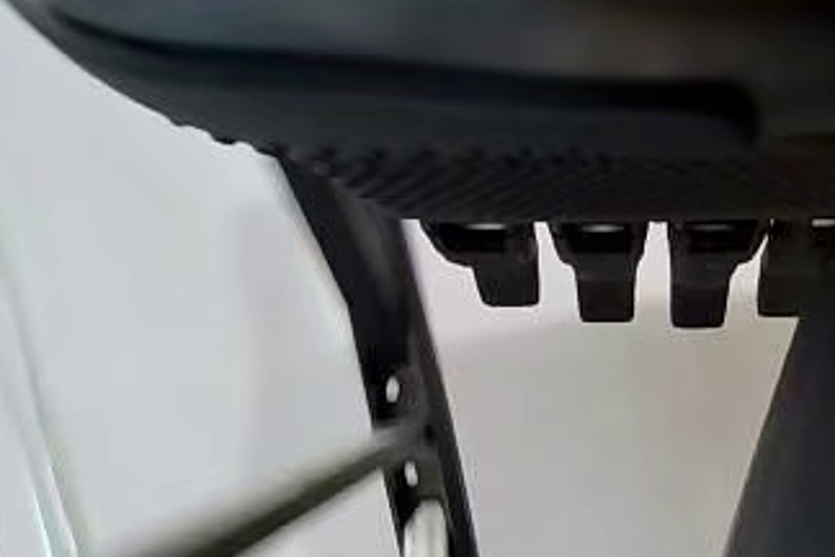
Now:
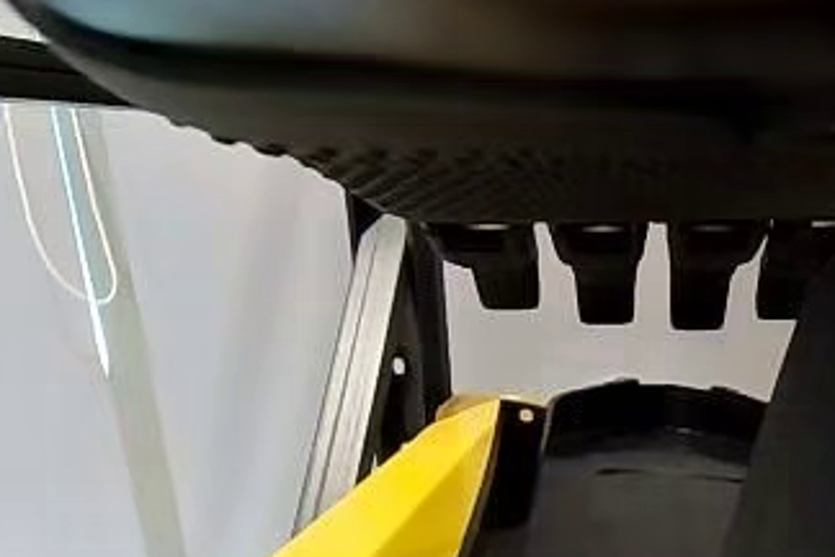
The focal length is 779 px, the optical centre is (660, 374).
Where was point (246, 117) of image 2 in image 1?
on the gripper
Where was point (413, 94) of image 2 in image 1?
on the gripper
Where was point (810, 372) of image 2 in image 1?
on the gripper
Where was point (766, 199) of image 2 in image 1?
on the gripper
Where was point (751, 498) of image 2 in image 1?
on the gripper
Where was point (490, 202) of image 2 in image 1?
on the gripper
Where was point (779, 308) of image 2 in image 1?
on the gripper
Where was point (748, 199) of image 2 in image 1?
on the gripper
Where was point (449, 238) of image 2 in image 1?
on the gripper
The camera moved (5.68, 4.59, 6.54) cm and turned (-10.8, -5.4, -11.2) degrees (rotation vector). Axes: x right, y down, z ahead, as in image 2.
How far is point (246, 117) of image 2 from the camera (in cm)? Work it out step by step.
In image 1: it moves with the camera, so can't triangulate
Depth: about 6.6 cm
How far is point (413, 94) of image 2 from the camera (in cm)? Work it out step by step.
In image 1: it moves with the camera, so can't triangulate
Depth: about 6.1 cm
